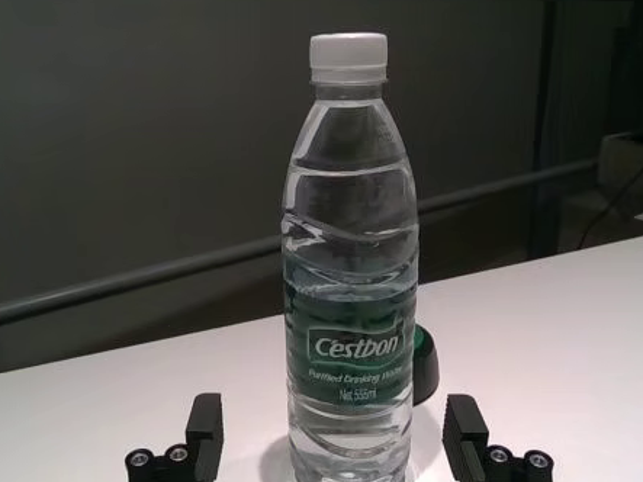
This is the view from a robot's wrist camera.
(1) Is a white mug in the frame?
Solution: no
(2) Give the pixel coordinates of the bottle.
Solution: [347, 299]
